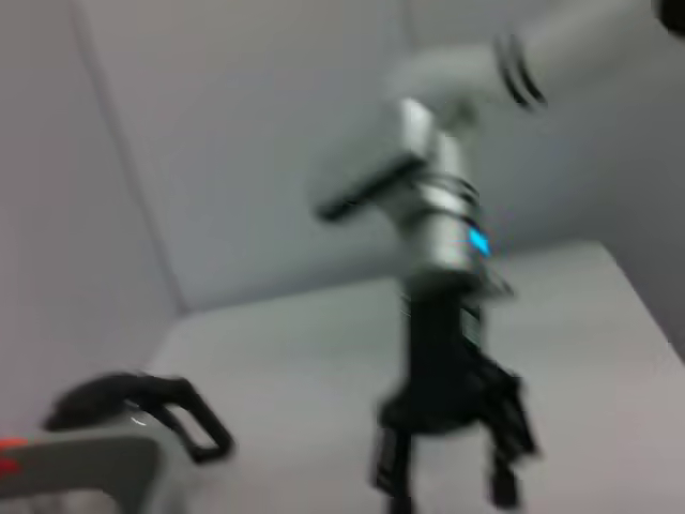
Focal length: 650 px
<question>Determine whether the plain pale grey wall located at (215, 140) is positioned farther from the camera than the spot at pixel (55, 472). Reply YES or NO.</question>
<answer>YES</answer>
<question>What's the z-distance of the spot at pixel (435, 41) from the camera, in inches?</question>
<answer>31 inches</answer>
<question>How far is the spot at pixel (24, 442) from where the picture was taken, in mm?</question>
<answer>390 millimetres</answer>
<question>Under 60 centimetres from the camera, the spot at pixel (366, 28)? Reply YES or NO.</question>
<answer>NO</answer>
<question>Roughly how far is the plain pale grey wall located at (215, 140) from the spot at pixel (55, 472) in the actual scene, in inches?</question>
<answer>22 inches</answer>
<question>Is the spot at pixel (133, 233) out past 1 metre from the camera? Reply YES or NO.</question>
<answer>NO</answer>
